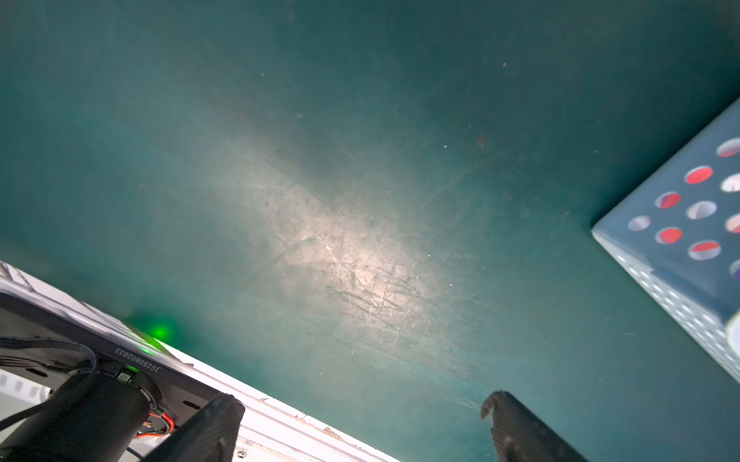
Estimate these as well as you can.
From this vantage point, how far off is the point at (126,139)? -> About 0.139 meters.
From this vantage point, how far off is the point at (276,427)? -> About 0.274 meters.
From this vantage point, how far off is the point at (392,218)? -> About 0.162 meters.
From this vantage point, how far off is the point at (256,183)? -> About 0.151 meters.
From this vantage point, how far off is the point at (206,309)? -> About 0.195 meters.
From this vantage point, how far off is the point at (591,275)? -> About 0.186 meters.
